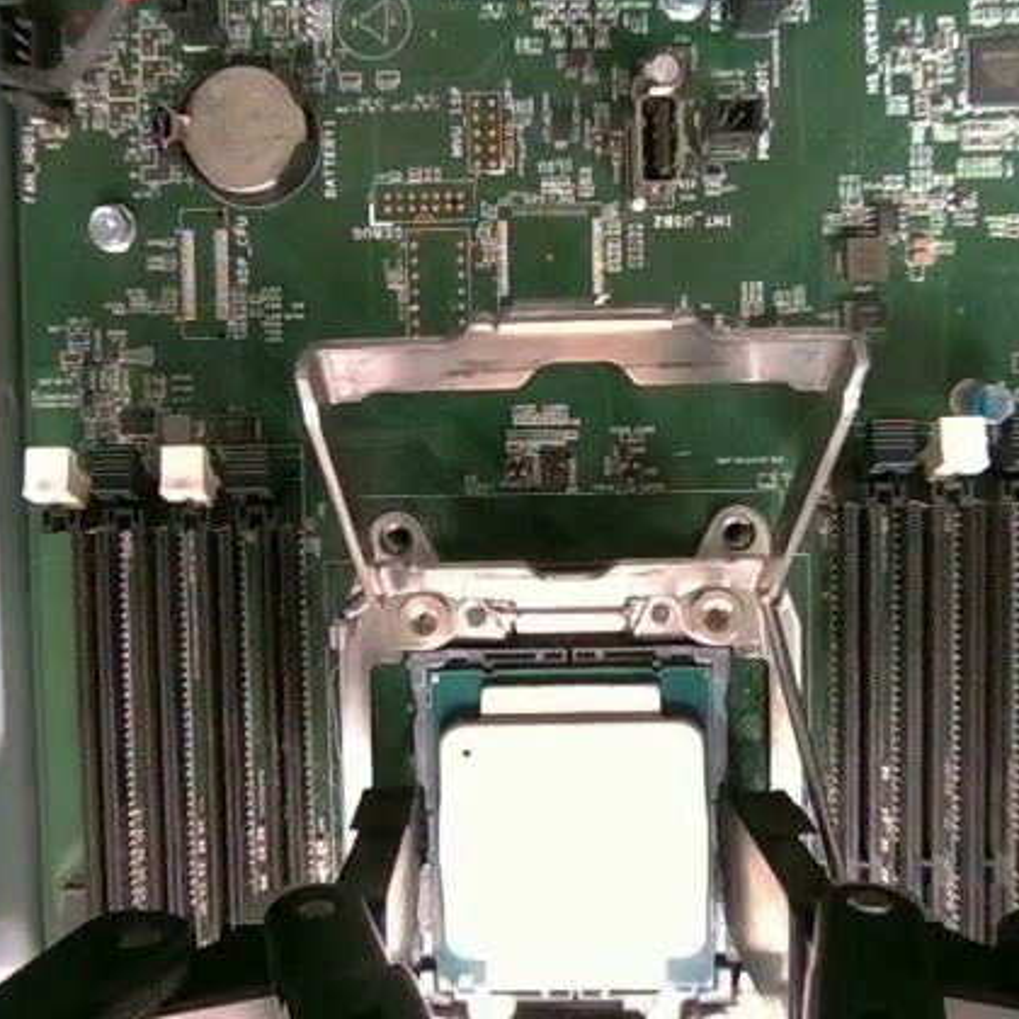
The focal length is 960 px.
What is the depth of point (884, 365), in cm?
15.6
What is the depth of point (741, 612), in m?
0.152
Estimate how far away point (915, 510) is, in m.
0.151
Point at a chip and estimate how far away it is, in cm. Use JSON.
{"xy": [1005, 61], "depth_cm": 15.4}
